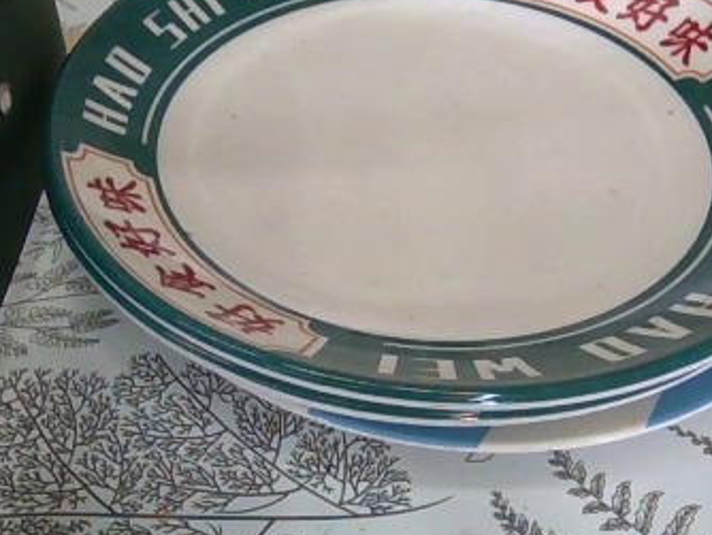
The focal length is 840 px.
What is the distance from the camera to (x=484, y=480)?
0.187 metres

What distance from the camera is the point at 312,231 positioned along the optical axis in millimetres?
211

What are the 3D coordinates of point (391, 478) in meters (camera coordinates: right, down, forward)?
(0.008, 0.048, 0.186)

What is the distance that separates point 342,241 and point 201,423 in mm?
56

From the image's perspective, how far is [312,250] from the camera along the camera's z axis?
0.206 m

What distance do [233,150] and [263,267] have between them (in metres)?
0.046

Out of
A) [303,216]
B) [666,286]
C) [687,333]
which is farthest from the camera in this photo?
[303,216]

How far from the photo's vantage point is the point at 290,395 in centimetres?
15.9

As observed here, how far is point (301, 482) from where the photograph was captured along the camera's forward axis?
0.185 metres

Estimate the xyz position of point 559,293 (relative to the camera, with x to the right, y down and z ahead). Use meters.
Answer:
(0.047, 0.006, 0.195)

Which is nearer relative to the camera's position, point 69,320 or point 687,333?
point 687,333

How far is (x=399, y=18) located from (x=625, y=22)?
6.9cm

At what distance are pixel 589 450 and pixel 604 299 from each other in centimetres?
3.5

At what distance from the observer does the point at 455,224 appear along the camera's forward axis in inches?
8.47

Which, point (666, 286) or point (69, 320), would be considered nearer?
point (666, 286)

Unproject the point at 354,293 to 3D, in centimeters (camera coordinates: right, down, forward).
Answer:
(0.0, 0.6, 19.6)

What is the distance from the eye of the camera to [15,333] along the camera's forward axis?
0.210 metres

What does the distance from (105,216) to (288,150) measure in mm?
61

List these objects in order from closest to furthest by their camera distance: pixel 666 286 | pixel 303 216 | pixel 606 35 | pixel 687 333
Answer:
pixel 687 333 < pixel 666 286 < pixel 303 216 < pixel 606 35

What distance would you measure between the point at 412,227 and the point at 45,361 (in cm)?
9.9

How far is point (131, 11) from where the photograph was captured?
24.6cm

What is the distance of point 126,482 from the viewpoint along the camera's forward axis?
182 millimetres

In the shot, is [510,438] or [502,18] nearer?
[510,438]
